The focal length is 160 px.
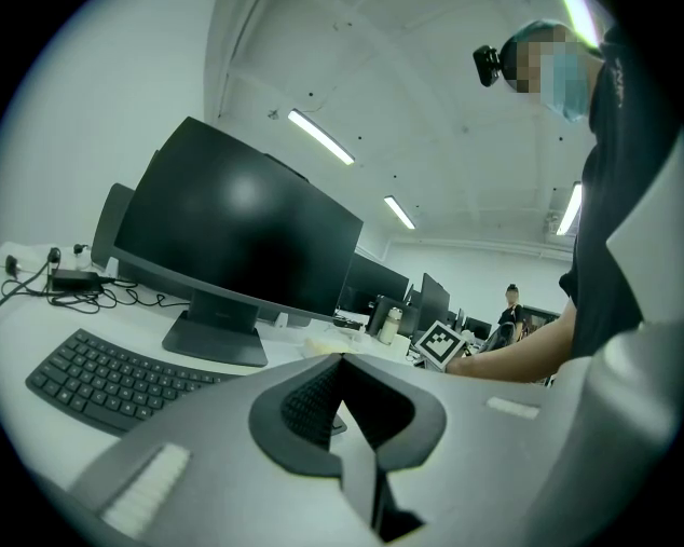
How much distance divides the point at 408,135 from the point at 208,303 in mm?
3195

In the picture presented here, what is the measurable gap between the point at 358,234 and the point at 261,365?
421 mm

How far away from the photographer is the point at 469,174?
7.219 ft

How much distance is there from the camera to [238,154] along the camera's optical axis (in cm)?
26.6

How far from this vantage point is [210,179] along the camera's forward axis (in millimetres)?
243

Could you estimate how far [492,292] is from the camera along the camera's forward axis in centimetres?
290.1

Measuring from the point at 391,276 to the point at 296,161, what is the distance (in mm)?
3297

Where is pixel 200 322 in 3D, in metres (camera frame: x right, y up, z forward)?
(-0.340, -0.117, 0.309)

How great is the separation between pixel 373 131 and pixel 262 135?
7.109ft

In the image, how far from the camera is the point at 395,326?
0.86m

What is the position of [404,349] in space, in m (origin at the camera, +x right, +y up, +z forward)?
(0.262, -0.320, 0.630)

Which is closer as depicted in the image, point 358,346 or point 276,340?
point 276,340

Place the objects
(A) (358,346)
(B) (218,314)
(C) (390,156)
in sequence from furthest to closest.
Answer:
1. (C) (390,156)
2. (A) (358,346)
3. (B) (218,314)

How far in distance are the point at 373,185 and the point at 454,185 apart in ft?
5.69

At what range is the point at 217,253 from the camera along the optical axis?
0.27 metres

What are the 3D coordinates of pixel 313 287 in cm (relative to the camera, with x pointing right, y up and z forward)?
(-7.2, -3.6, 40.6)

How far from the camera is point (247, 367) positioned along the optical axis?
267mm

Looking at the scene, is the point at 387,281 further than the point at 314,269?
Yes

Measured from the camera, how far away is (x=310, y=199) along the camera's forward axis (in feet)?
1.24

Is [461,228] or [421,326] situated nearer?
[421,326]

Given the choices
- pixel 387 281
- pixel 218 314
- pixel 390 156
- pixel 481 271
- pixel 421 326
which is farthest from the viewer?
pixel 481 271

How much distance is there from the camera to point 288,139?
2639 mm

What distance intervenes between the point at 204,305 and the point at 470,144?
3387 mm
